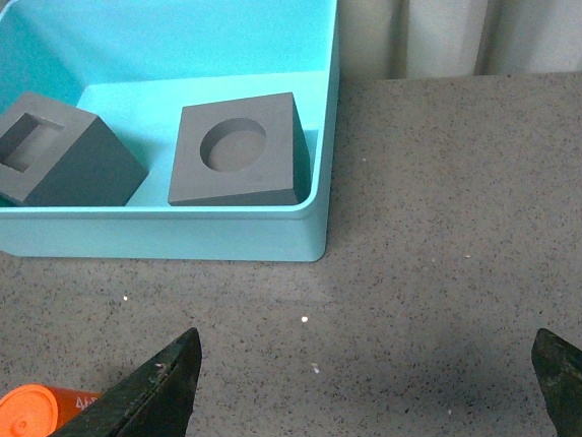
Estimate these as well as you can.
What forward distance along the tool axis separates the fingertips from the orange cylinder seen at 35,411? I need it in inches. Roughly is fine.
The orange cylinder seen at 35,411: 3 in.
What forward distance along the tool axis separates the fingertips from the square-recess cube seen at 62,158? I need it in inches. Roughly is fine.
The square-recess cube seen at 62,158: 9 in.
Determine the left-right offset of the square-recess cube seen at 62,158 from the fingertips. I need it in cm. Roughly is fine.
21 cm left or so.
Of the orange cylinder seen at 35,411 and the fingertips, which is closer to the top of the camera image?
The fingertips are closer to the top edge than the orange cylinder seen at 35,411.
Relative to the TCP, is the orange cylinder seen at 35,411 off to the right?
nope
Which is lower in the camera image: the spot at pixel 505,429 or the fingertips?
The spot at pixel 505,429 is lower in the camera image.
